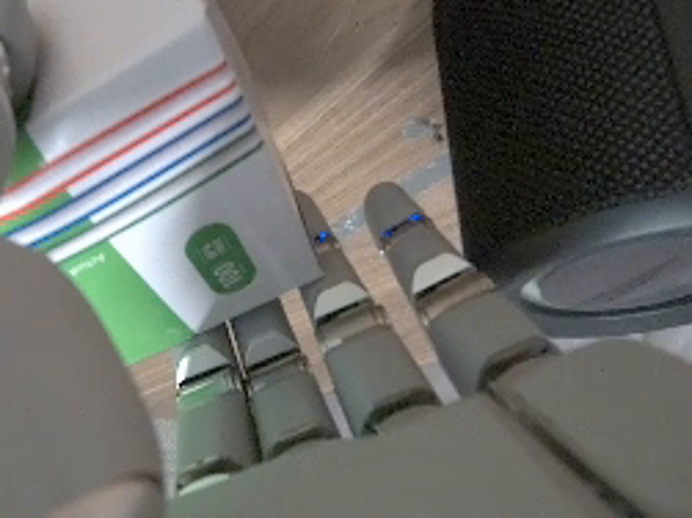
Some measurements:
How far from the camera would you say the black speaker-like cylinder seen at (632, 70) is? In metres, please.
About 0.152 m.
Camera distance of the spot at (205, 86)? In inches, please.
About 4.0 in.
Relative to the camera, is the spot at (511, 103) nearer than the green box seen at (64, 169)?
No.
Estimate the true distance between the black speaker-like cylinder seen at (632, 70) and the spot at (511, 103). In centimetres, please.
About 2.6 cm.
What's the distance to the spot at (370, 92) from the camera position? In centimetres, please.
About 25.4 cm.
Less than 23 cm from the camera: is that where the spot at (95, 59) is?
Yes.
